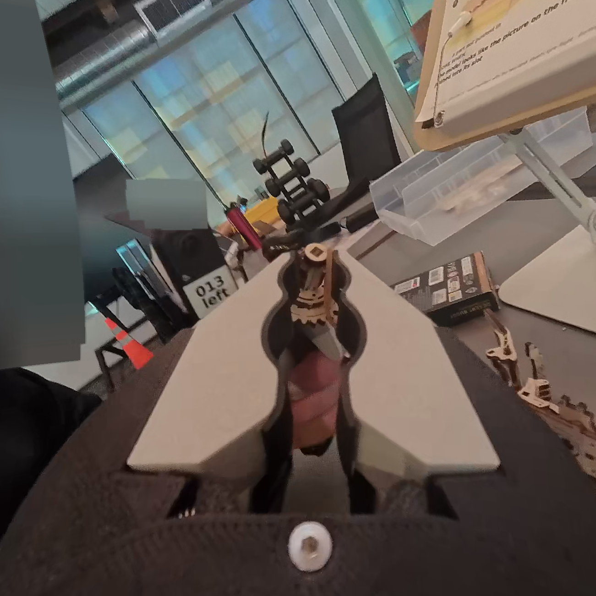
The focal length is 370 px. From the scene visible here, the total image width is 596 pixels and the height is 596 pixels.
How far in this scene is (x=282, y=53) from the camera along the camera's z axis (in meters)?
4.797

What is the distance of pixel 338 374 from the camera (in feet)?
0.808

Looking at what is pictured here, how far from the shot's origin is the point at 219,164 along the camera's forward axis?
498.9cm

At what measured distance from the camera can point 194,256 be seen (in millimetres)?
290

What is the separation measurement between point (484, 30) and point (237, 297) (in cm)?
31.1

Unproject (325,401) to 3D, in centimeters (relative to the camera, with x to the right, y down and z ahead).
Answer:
(1.9, 6.8, 24.4)

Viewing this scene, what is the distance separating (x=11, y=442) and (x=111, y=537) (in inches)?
12.14

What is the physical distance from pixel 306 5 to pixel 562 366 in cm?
580.7

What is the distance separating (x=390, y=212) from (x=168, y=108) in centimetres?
497.6

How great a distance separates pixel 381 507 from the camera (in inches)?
2.37

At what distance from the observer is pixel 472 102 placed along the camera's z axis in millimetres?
251

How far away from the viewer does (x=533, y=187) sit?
0.512 m

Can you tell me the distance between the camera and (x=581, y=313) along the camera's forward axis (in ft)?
0.896

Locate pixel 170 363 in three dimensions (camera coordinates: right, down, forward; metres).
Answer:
(-0.029, 0.015, 0.085)

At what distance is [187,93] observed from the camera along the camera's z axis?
4720 millimetres

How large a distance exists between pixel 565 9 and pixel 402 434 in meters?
0.279

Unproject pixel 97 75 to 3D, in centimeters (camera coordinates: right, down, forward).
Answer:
(-207.7, -231.8, 390.6)
